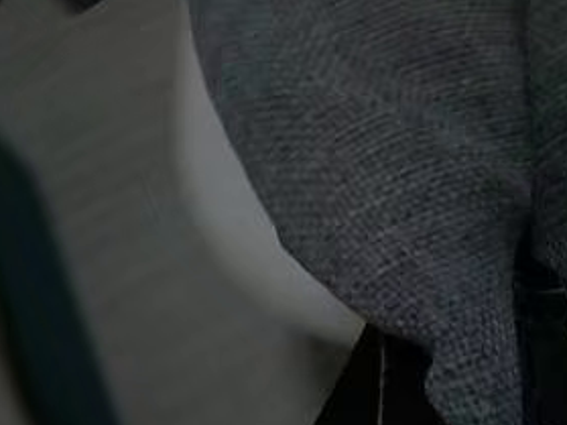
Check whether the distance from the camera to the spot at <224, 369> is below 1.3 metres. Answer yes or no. yes
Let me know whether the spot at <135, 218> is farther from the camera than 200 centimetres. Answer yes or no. no
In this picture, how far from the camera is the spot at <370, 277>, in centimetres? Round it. 8 centimetres
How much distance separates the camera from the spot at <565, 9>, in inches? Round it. 4 inches
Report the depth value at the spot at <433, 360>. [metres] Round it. 0.08 metres
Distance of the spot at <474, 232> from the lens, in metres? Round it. 0.08 metres
